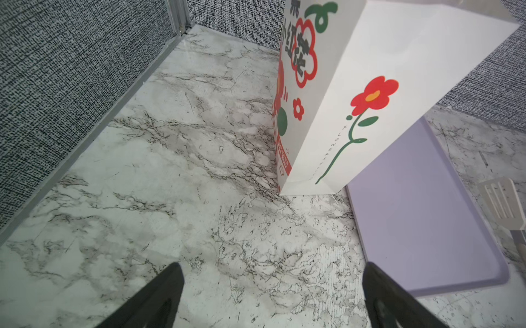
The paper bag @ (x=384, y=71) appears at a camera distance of 14.1 cm.
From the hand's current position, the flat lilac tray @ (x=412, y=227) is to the right.
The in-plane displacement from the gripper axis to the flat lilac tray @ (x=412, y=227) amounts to 26.5 cm to the right and 15.7 cm down.
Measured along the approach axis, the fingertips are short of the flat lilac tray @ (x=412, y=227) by 19.4 cm.
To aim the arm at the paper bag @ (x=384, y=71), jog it 8.8 cm to the right and 8.6 cm up.
